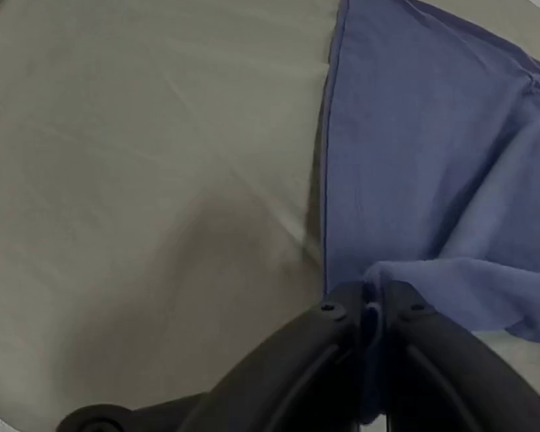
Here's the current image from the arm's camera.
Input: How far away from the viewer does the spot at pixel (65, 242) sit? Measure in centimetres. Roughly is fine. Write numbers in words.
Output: Nineteen centimetres
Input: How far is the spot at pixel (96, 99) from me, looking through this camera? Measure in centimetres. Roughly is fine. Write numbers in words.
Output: Twenty-three centimetres
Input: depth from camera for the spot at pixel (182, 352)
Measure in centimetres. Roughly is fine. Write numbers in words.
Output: Seventeen centimetres
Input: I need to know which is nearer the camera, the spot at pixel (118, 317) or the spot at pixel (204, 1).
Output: The spot at pixel (118, 317)
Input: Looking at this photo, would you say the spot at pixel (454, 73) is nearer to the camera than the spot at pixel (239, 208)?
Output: Nope
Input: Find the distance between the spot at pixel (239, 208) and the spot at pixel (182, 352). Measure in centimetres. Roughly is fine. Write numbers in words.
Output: Nine centimetres
